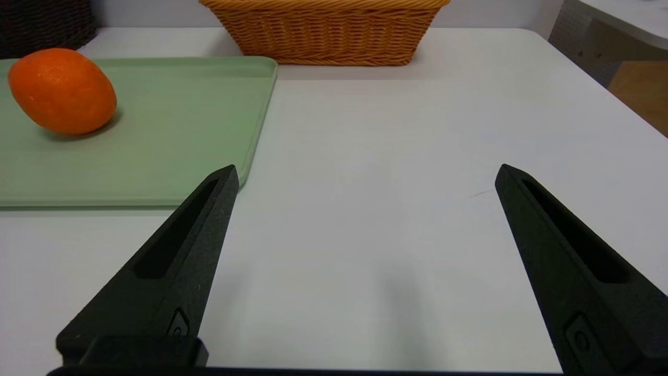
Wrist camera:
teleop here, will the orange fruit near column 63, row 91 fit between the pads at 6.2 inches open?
Yes

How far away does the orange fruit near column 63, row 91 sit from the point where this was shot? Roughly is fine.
29 centimeters

